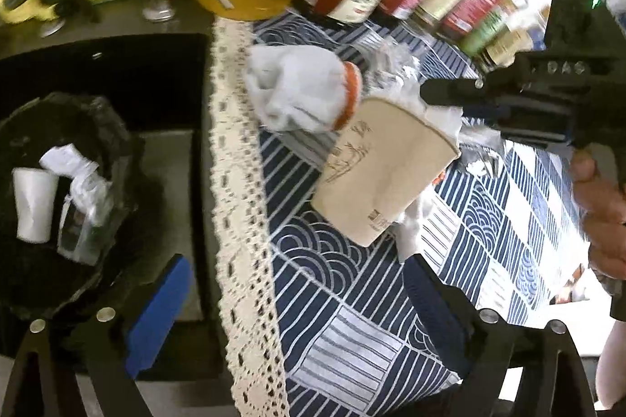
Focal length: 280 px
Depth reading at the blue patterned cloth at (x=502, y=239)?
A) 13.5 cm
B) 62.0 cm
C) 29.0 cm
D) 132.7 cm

C) 29.0 cm

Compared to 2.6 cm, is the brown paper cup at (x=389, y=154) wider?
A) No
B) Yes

B) Yes

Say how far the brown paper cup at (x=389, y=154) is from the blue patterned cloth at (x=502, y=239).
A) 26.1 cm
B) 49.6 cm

A) 26.1 cm

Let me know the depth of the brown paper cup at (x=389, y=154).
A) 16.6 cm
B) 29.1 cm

A) 16.6 cm

